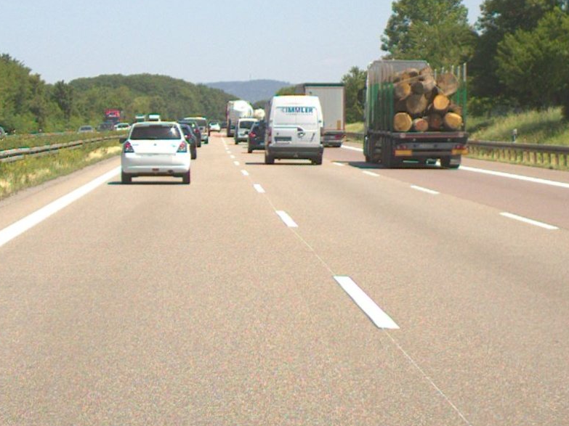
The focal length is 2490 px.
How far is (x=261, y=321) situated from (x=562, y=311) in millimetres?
2752

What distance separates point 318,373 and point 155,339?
8.29 ft

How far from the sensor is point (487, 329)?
18.5 metres

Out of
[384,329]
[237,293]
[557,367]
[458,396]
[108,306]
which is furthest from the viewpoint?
[237,293]

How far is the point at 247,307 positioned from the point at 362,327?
191 cm

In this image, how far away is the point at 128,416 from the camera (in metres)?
12.7

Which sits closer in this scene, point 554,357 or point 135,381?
point 135,381

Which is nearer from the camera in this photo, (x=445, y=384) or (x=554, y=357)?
(x=445, y=384)

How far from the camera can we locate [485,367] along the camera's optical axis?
15453 millimetres

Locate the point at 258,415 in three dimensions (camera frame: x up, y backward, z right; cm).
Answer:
(-103, -1280, -13)

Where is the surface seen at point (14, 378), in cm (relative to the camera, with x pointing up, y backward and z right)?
(-97, -1456, -158)

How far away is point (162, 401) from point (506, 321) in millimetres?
6089

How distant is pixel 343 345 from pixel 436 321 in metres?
2.34

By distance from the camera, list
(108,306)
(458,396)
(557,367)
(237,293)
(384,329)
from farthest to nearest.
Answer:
(237,293), (108,306), (384,329), (557,367), (458,396)

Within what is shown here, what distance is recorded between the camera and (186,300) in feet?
67.6

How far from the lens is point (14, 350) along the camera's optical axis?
16360 mm

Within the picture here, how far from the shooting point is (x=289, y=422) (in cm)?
1253

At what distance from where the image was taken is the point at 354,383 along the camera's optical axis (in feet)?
47.3

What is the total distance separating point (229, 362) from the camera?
617 inches

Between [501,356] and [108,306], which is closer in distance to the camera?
[501,356]

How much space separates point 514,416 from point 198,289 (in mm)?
9562

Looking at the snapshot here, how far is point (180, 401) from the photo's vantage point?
13.5m

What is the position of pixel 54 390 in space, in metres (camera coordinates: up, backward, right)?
(-0.99, -13.94, -1.29)
